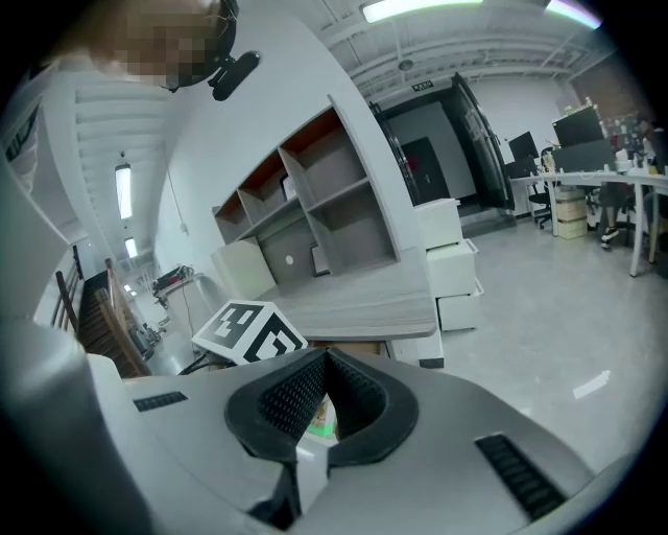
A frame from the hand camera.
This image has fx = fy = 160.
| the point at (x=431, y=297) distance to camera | 255mm |
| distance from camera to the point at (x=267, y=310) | 136mm |
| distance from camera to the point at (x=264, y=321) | 129mm |
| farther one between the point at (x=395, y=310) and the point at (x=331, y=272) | the point at (x=331, y=272) |
